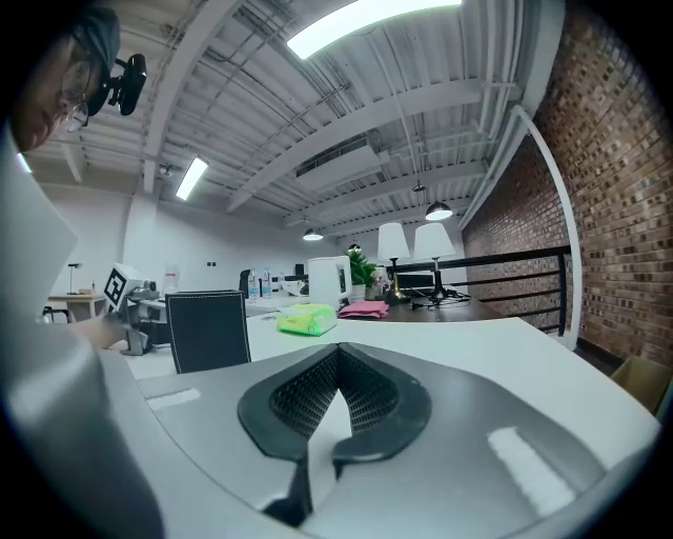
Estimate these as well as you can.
The camera is separated from point column 371, row 247 by 5.1 m.
The distance from point column 241, row 331 to point column 318, row 213 is 4.4 m.
From where the picture was taken, point column 281, row 334 is about 0.4 m away.
The distance from the camera to point column 279, row 237 comes out to 4.6 m.
Relative to the camera, point column 380, row 137 sits at a depth of 2.1 m.
Of the two, point column 241, row 331 and point column 318, row 213, the one nearest the camera is point column 241, row 331.
The range from the camera to point column 417, row 282 is 1.1 m.
The real-world distance between point column 371, row 247 and point column 417, row 282 is approximately 4.1 m.
